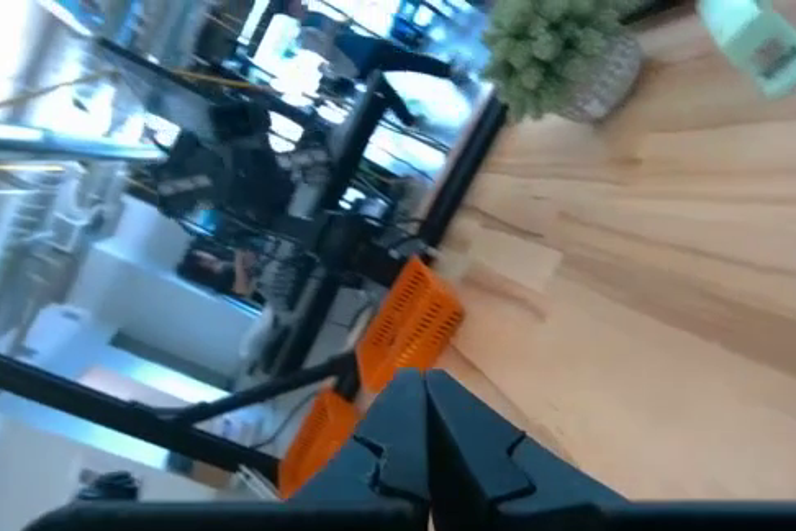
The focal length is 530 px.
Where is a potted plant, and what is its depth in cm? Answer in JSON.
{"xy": [564, 66], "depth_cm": 46.0}
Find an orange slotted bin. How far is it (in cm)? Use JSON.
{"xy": [415, 325], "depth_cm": 59.9}
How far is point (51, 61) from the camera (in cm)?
429.7
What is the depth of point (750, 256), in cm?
30.8
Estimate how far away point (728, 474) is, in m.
0.265
